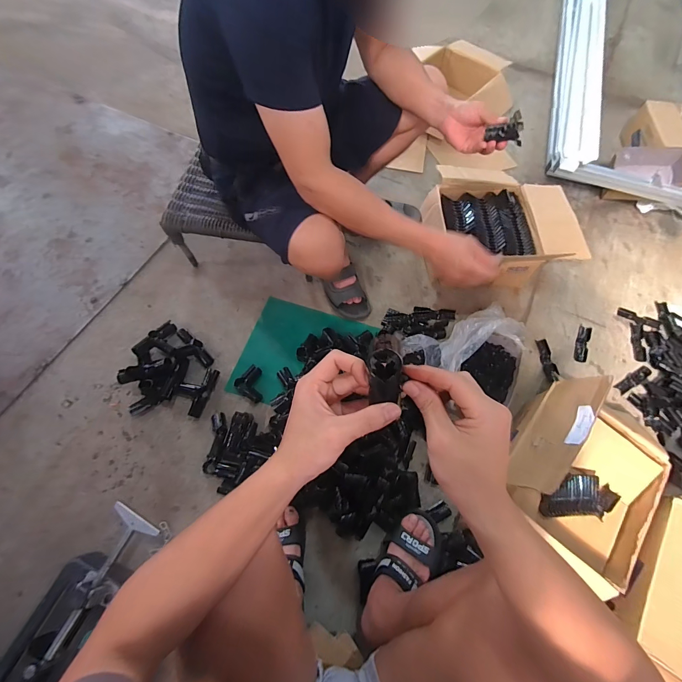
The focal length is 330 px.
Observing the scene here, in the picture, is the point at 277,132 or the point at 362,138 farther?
the point at 362,138

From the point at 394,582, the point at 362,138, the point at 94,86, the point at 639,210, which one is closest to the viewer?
the point at 394,582

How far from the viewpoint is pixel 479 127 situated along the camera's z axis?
0.692 m

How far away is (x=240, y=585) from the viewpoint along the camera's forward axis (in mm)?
367

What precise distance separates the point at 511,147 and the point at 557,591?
5.185ft

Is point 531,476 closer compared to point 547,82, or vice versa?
point 531,476

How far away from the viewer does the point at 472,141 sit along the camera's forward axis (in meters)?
0.703

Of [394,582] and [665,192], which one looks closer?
[394,582]

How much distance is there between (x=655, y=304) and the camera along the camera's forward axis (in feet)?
3.494

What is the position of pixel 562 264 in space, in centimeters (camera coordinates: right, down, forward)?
(75.1, -26.0, 112.8)

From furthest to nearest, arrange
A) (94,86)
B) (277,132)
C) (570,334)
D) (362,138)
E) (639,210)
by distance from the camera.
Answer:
1. (94,86)
2. (639,210)
3. (570,334)
4. (362,138)
5. (277,132)

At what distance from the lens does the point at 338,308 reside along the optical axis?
39.77 inches

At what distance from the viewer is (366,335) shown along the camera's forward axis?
956 mm

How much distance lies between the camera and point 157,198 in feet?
3.898

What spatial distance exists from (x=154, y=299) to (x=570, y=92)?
5.470ft

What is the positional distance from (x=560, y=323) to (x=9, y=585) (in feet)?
5.017

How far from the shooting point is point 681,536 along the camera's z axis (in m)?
0.650

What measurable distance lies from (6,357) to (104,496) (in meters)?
0.491

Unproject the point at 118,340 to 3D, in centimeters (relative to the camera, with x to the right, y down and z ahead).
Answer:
(-62.9, -0.2, 94.0)

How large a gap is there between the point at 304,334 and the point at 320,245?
409 millimetres

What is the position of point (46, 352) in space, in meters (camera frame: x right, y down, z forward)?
(-0.800, 0.031, 0.903)

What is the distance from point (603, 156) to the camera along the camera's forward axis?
1.469 meters

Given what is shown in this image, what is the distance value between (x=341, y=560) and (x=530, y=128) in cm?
175.1
